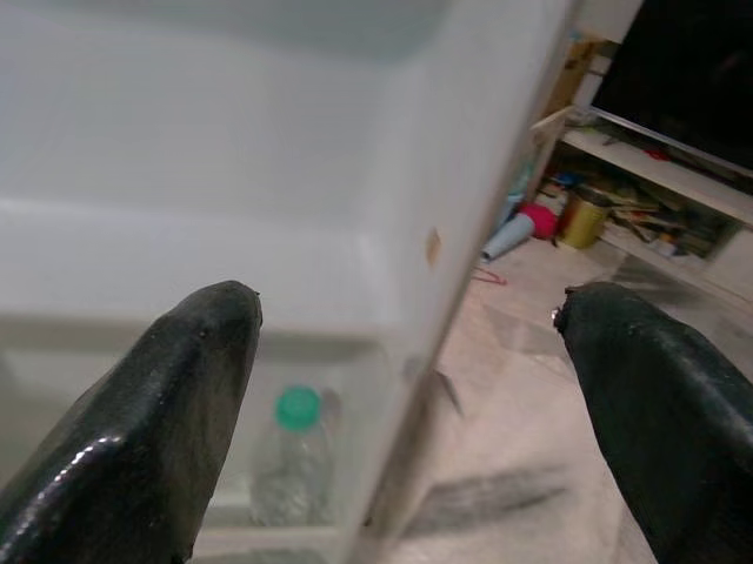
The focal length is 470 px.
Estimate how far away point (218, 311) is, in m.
0.079
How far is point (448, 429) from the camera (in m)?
0.933
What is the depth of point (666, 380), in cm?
6.8
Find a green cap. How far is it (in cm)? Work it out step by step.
Location: (297, 414)
Opposite edges: (275, 408), (319, 408)
Size in pixels = 319 - 275 = 44 px
Physical size ≈ 2.9 cm
Depth = focal length × physical size / size in pixels = 470 × 2.9 / 44 = 31.0 cm
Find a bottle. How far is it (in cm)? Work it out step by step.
Location: (291, 469)
Opposite edges: (254, 455), (331, 455)
Size in pixels = 331 - 254 = 77 px
Physical size ≈ 6.0 cm
Depth = focal length × physical size / size in pixels = 470 × 6.0 / 77 = 36.6 cm
